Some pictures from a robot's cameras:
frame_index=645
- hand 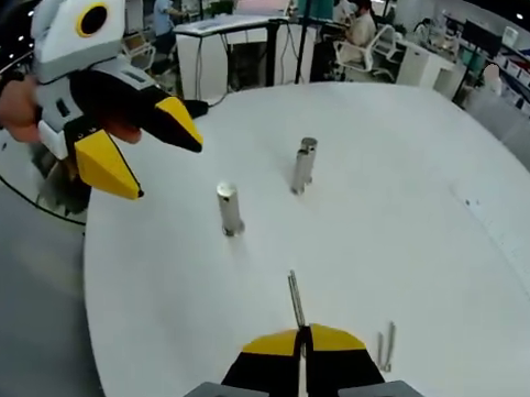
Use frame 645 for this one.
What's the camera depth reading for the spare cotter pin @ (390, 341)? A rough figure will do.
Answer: roughly 171 mm
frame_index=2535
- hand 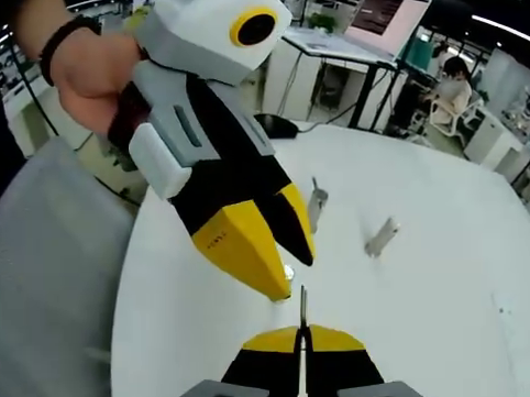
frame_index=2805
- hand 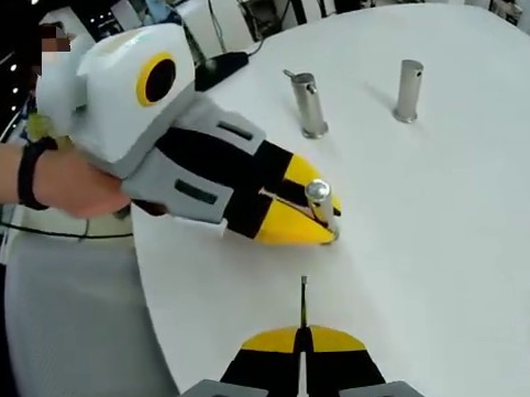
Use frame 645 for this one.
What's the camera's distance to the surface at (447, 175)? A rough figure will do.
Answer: roughly 341 mm
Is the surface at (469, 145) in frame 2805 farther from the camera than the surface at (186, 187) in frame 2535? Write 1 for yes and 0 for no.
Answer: 1
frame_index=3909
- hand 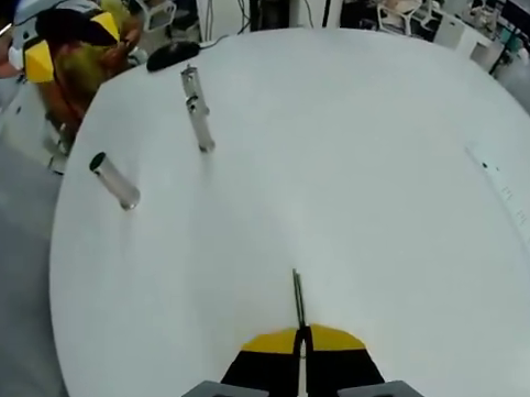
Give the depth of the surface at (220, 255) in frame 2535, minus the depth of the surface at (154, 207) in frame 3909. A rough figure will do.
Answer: -113 mm
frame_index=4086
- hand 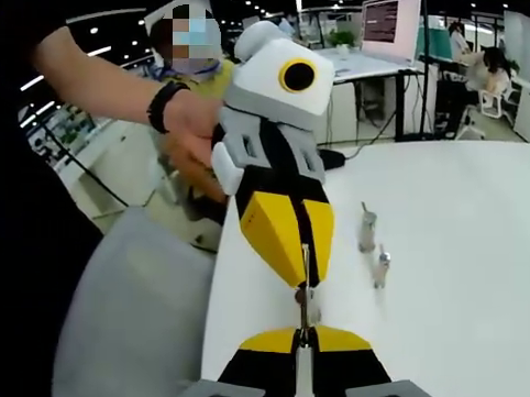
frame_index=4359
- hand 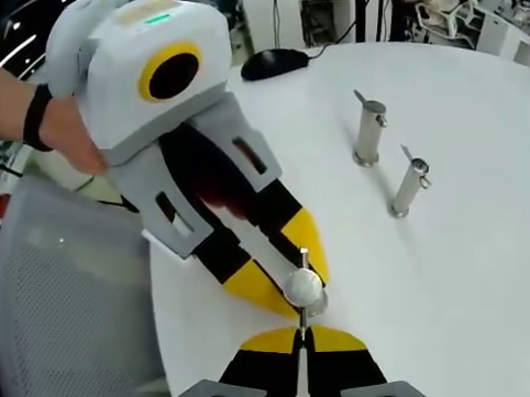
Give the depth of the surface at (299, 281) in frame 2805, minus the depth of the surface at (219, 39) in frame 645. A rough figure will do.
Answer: -1343 mm
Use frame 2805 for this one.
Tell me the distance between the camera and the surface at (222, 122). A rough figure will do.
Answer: roughly 147 mm
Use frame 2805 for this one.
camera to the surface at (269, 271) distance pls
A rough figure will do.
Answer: roughly 171 mm
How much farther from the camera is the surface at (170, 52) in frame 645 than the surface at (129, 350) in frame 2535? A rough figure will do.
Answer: 2253 mm
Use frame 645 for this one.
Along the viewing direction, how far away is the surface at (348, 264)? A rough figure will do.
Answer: roughly 231 mm
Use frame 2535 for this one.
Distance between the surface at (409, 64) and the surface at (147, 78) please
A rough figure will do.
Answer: roughly 1852 mm
